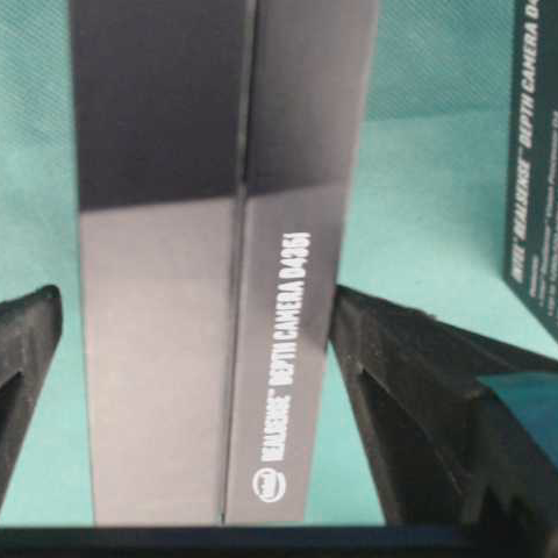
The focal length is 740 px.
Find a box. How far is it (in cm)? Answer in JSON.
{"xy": [219, 107], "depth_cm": 12.8}
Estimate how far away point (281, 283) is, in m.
0.148
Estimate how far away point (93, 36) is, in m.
0.119
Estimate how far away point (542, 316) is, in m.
0.248
